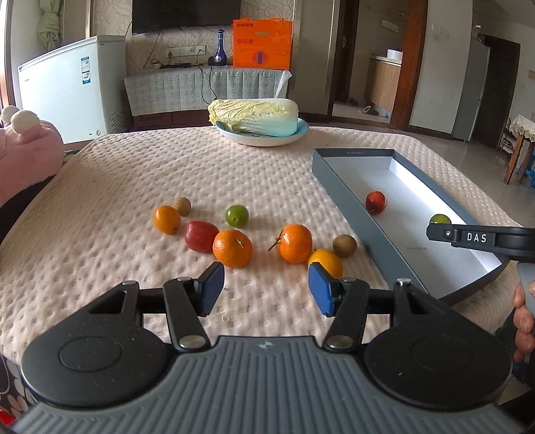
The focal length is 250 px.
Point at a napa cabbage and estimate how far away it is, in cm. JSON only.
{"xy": [254, 113], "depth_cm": 48.5}
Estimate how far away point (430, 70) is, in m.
1.975
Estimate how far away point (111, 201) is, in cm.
31.5
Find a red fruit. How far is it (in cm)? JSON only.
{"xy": [200, 235], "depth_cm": 24.3}
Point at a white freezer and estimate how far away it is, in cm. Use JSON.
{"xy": [72, 86], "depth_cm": 116.4}
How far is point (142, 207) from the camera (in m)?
0.311
